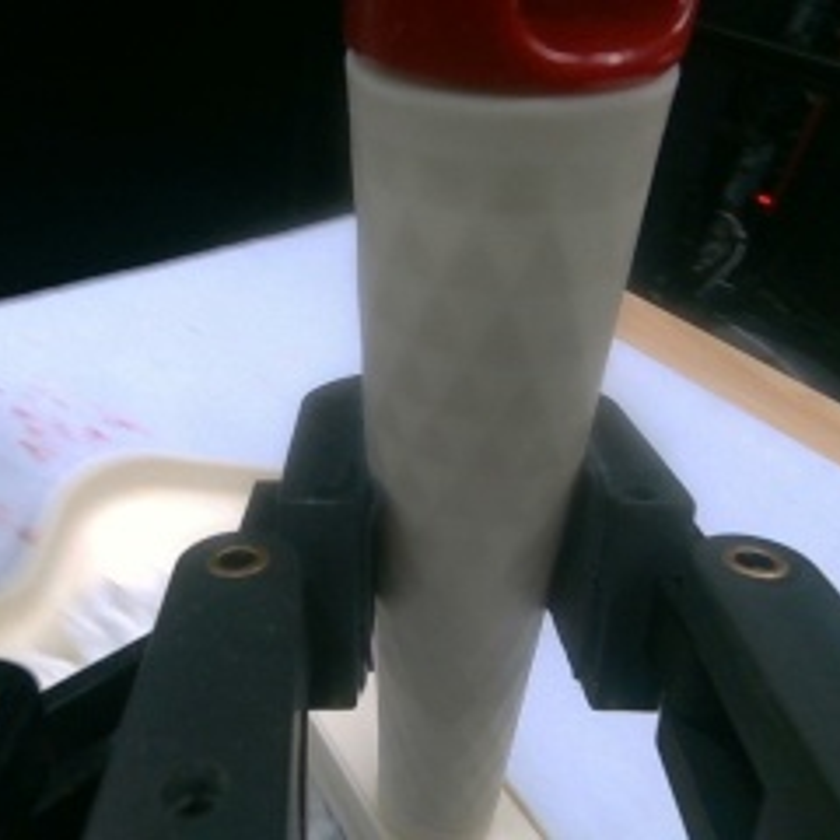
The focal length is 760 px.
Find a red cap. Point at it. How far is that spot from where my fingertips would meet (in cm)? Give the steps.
Where the fingertips would meet: pixel (451, 464), depth ≈ 11.2 cm
Red cap: pixel (488, 43), depth ≈ 5.1 cm
Ahead = object depth − fingertip depth = 5.1 − 11.2 = -6.1 cm
Right of the fingertips ≈ -0.2 cm
Down from the fingertips ≈ -3.2 cm
Distance = √(ahead² + right² + down²) = √((-6.1)² + (-0.2)² + (-3.2)²) = 6.9 cm
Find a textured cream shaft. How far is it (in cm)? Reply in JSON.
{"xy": [502, 180], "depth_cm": 5.7}
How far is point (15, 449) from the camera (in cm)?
31.2
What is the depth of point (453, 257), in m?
0.062
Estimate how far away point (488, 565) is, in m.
0.083
